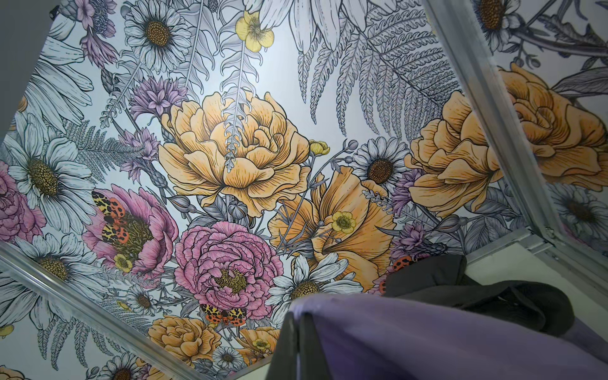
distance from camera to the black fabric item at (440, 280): 486 millimetres
